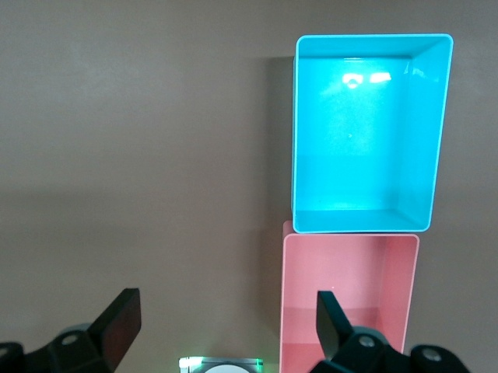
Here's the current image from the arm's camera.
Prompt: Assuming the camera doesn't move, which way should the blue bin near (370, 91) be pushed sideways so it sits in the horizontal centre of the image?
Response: Left

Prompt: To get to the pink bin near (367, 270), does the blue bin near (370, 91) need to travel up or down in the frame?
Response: Down

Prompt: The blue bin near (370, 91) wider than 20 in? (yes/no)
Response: No

